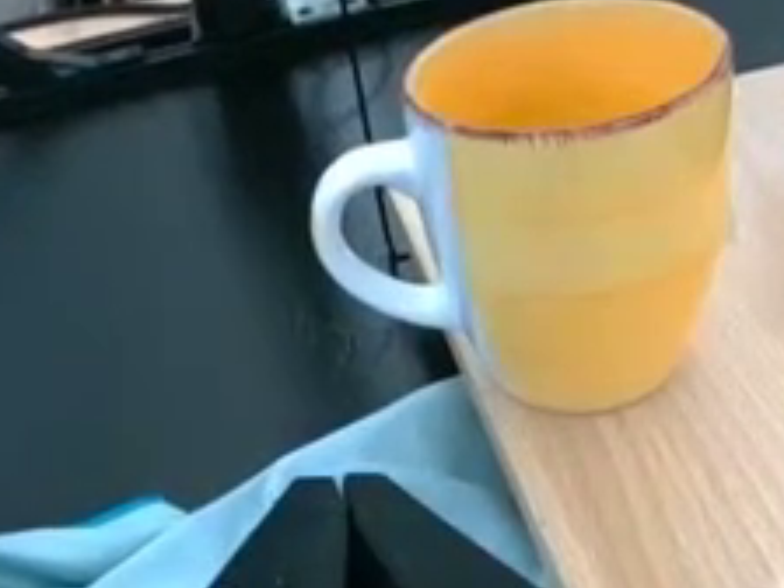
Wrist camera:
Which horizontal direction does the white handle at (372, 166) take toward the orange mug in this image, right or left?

Right.

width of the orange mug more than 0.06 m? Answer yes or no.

Yes.

